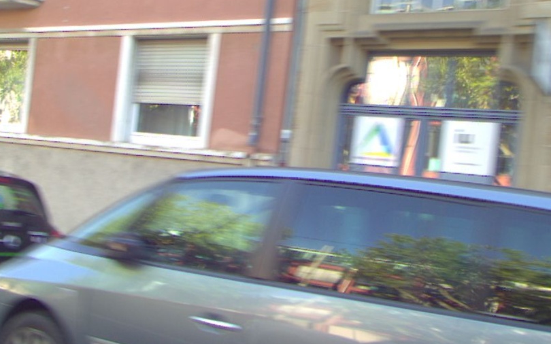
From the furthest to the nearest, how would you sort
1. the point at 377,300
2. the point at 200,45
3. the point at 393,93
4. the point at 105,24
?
the point at 393,93, the point at 105,24, the point at 200,45, the point at 377,300

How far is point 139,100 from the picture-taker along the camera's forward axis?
994 cm

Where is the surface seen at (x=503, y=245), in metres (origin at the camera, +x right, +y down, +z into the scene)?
(0.98, 0.30, 2.95)

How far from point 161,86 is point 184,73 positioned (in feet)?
1.35

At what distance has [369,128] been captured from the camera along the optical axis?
8431 millimetres

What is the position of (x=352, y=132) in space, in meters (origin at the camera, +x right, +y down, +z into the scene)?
(1.08, -0.53, 9.63)

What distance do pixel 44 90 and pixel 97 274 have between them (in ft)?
24.8

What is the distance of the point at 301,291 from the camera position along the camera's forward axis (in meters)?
3.25

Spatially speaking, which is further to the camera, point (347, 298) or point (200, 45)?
point (200, 45)

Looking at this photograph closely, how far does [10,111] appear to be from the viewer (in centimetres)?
1195

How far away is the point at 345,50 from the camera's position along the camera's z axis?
8.53 m

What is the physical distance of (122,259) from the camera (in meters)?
3.69

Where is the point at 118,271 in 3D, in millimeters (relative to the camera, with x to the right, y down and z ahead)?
(-907, 549, 3793)

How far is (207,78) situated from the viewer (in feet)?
30.0

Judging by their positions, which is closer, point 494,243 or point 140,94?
point 494,243

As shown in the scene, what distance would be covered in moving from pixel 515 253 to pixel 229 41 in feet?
22.2

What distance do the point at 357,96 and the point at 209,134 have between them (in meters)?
2.15

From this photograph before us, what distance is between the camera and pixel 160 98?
9.75 m

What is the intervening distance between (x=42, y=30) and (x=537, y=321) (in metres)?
9.72

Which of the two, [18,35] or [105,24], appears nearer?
[105,24]

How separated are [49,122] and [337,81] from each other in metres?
4.90

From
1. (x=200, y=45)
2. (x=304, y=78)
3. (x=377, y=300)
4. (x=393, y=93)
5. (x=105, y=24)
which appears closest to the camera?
(x=377, y=300)

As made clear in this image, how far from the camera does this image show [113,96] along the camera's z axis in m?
9.96
